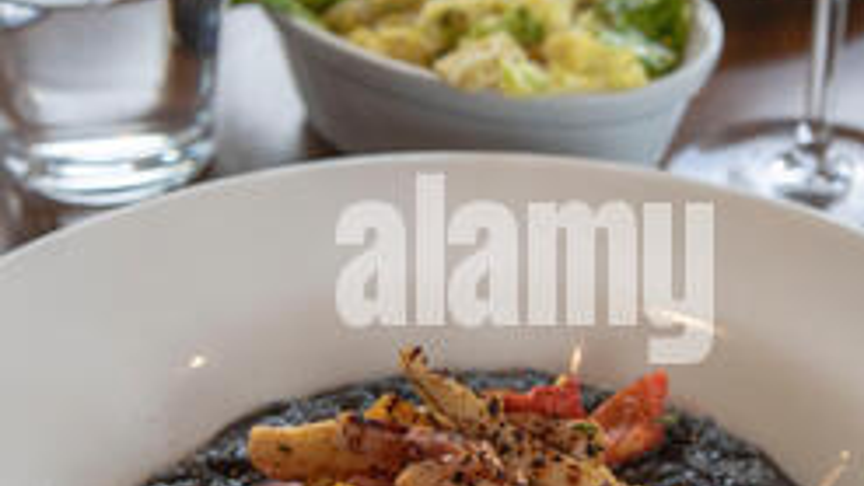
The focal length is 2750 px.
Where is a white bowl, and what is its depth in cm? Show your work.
Pixel: (470, 117)
Endpoints: (281, 36), (673, 131)
Apparent span = sqrt((673 - 281)^2 + (131 - 36)^2) = 403 px
Real span: about 11.4 cm
Distance from the camera = focal length * real span / apparent span = 2750 * 11.4 / 403 = 77.8 cm
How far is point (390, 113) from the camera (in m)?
0.783
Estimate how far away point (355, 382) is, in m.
0.707
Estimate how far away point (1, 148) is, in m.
0.782
